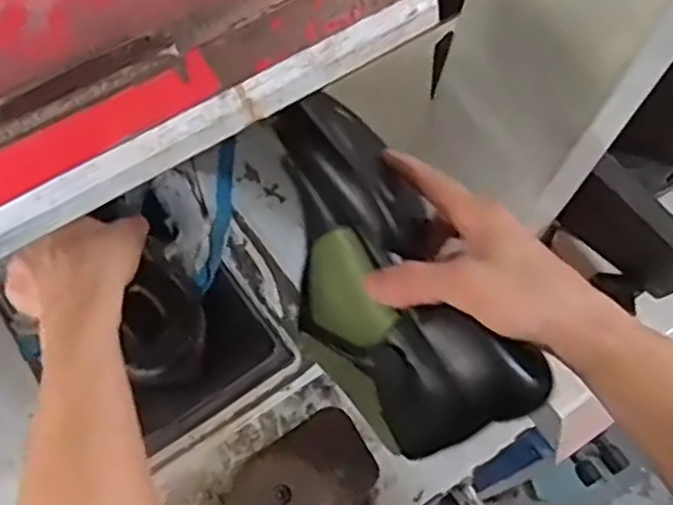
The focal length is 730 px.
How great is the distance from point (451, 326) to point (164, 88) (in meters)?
0.217

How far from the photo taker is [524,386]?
0.397 meters

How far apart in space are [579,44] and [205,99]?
332 millimetres

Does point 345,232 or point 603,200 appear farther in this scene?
point 603,200

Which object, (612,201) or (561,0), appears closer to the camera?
(561,0)

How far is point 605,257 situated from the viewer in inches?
33.23

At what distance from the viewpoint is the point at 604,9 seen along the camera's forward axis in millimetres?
472

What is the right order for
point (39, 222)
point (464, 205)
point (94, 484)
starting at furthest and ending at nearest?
point (464, 205) → point (94, 484) → point (39, 222)

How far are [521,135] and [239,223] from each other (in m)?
0.248

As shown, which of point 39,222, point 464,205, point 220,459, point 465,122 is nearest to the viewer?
point 39,222

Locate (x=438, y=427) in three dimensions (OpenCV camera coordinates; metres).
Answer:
(0.058, 0.099, 0.417)

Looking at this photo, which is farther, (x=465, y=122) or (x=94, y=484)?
(x=465, y=122)

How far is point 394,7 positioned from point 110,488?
27.5 centimetres

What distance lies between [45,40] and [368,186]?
19.8 cm

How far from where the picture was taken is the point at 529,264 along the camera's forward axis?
0.388 m

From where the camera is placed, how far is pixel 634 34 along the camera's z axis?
46.8 cm

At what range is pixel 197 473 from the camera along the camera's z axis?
540 mm

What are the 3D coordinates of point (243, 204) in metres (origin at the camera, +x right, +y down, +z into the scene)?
(-0.081, -0.042, 0.640)

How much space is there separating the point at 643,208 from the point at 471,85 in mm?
211

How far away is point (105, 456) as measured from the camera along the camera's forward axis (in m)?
0.385

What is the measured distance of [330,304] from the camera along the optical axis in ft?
1.483

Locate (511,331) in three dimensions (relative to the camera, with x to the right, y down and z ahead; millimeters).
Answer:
(92, 42, 389)

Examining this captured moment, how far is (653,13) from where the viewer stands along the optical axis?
44.9 centimetres
